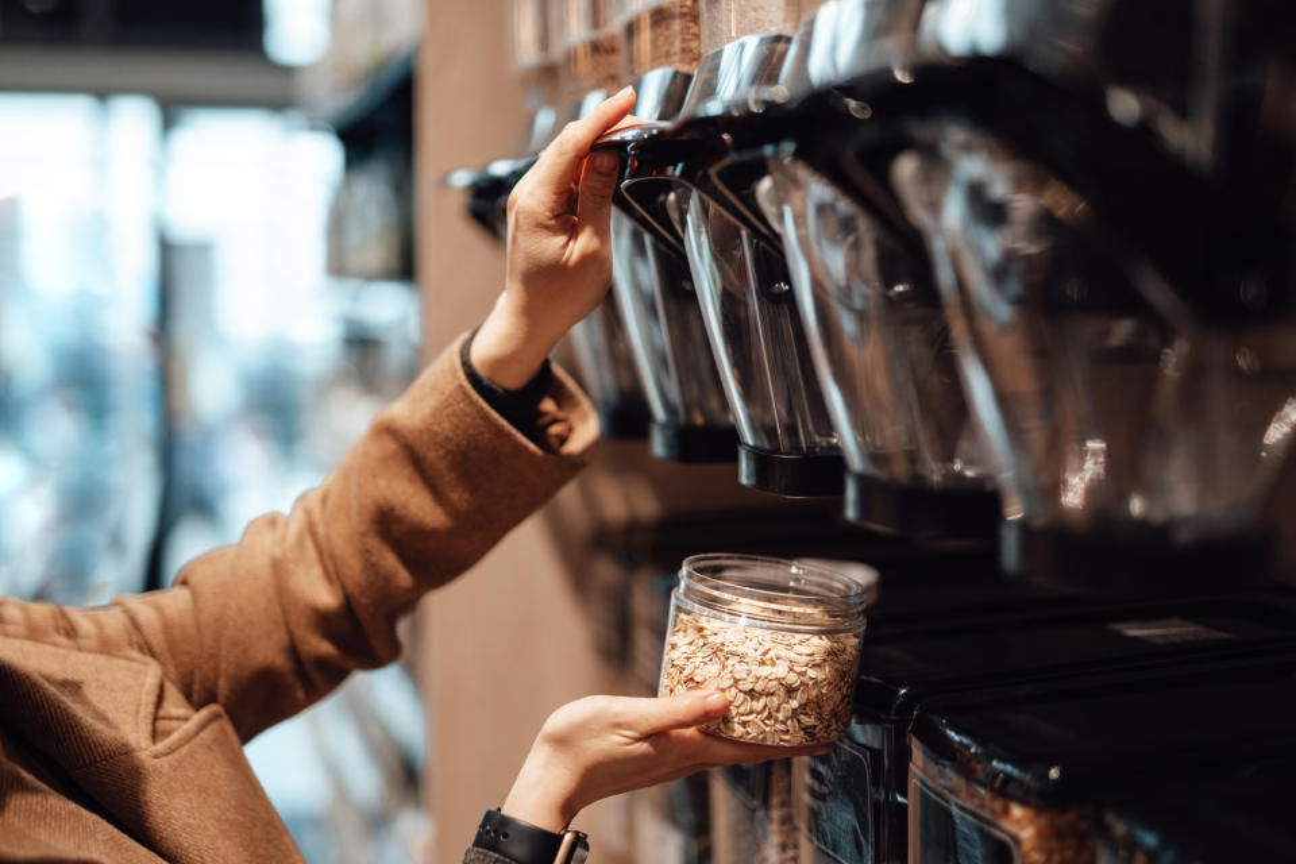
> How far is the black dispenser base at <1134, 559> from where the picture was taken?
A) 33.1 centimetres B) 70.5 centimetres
B) 70.5 centimetres
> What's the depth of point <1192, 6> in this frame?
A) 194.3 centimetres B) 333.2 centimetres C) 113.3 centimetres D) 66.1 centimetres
D) 66.1 centimetres
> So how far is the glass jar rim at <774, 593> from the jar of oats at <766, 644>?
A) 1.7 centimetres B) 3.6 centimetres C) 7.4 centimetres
B) 3.6 centimetres
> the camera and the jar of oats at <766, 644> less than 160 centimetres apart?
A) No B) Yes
B) Yes
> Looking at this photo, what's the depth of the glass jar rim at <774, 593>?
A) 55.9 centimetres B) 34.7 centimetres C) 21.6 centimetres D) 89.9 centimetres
D) 89.9 centimetres
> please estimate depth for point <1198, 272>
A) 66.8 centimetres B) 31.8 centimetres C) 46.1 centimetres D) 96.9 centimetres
A) 66.8 centimetres
